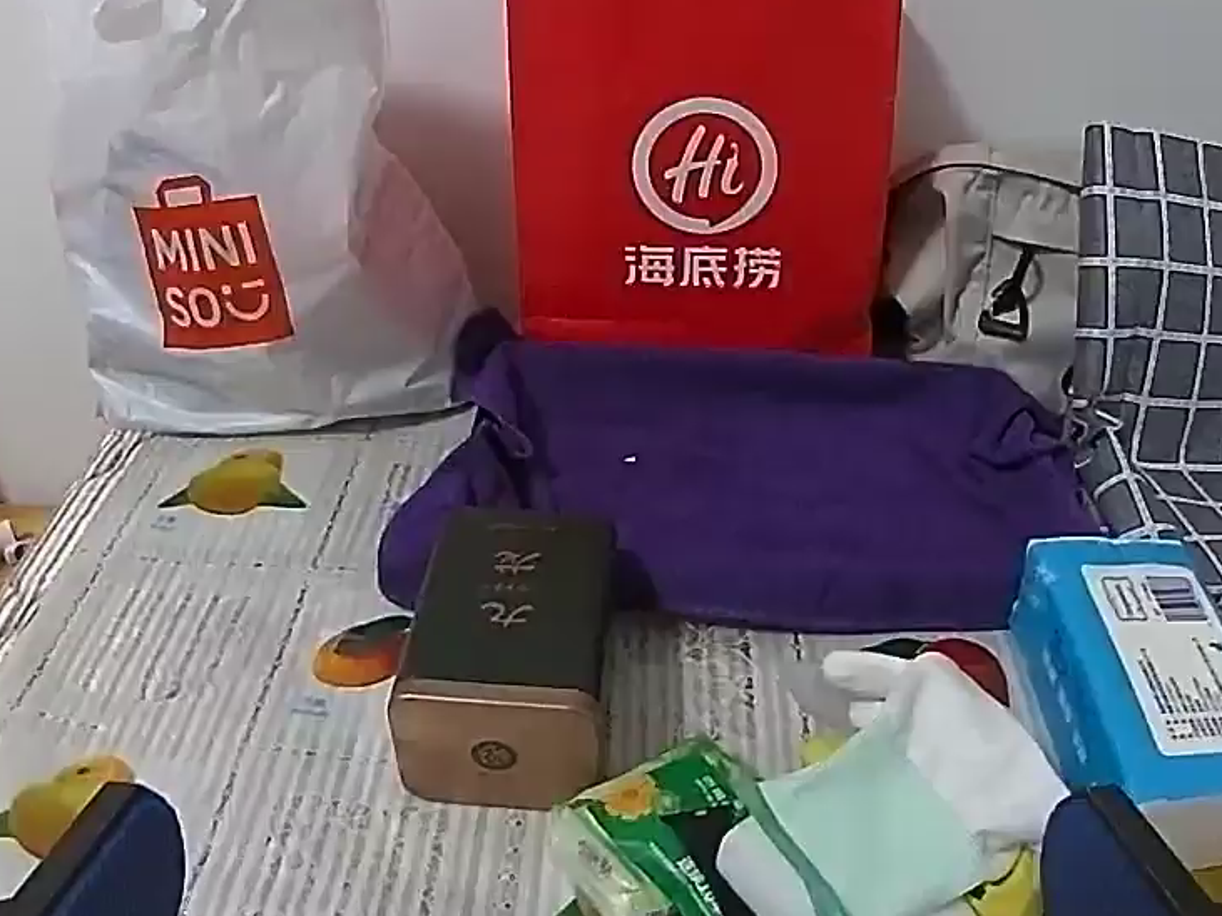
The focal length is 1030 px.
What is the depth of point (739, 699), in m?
0.46
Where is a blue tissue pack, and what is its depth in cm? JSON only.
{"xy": [1137, 684], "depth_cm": 38.0}
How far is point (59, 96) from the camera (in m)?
0.49
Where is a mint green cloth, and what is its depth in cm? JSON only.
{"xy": [878, 851], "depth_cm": 31.4}
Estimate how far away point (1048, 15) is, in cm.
63.0
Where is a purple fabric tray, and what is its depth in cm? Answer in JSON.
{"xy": [831, 495], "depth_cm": 57.6}
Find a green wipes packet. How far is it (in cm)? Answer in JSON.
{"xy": [646, 836], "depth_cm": 35.8}
